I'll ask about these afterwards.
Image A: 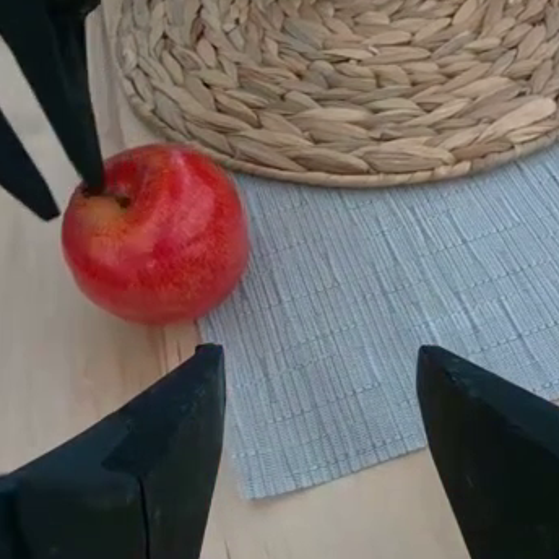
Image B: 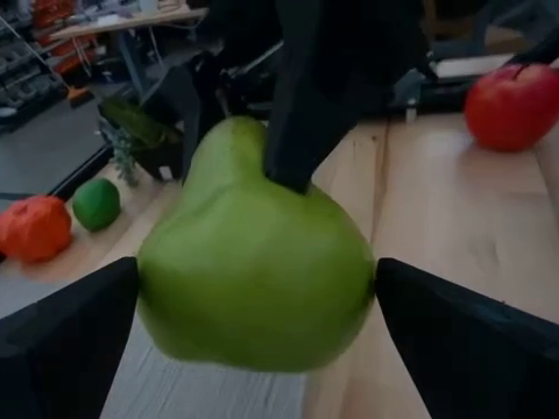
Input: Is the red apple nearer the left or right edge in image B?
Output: right
